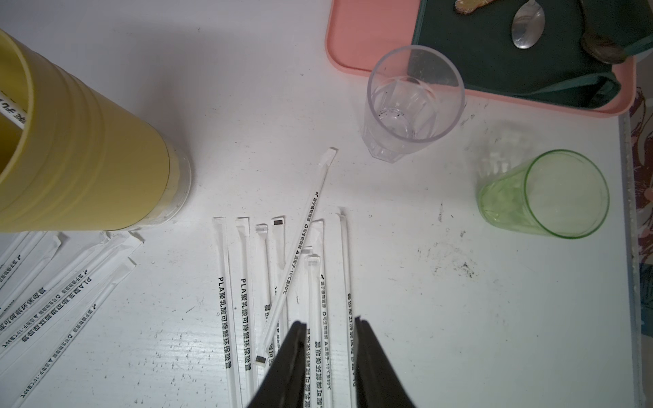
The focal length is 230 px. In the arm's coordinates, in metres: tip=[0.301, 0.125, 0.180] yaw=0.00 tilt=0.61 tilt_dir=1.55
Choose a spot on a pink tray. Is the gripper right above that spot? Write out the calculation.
Pink tray: pixel (353, 43)
Spot straight below the gripper: (327, 272)
Gap right in the picture ≈ 0.032 m
Gap up in the picture ≈ 0.271 m
Picture right, in the arm's axes = (cos(yaw), sin(yaw)) = (cos(0.00), sin(0.00)) = (1.000, 0.000)
Picture up, in the arm's axes = (-sin(yaw), cos(yaw)) = (0.000, 1.000)
Move = gap right × picture right + gap up × picture up = 0.032 × (1.000, 0.000) + 0.271 × (0.000, 1.000) = (0.032, 0.271) m
Target = tip + move = (0.301, 0.125) + (0.032, 0.271) = (0.333, 0.396) m
Length of the move = √(0.032² + 0.271²) = 0.273 m
Lined up (within 0.02 m)? 0.273 ≥ 0.02, so no
